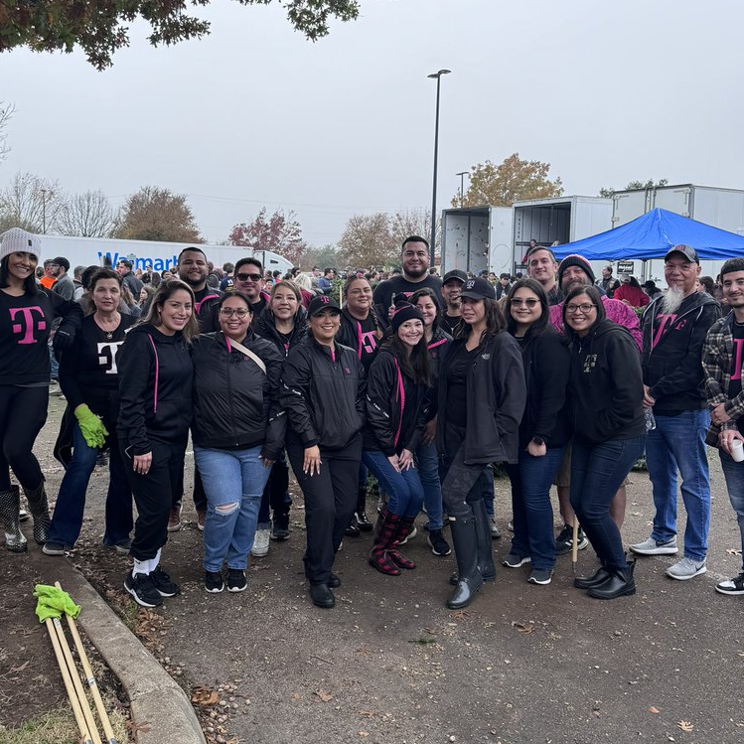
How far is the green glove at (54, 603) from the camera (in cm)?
379.5
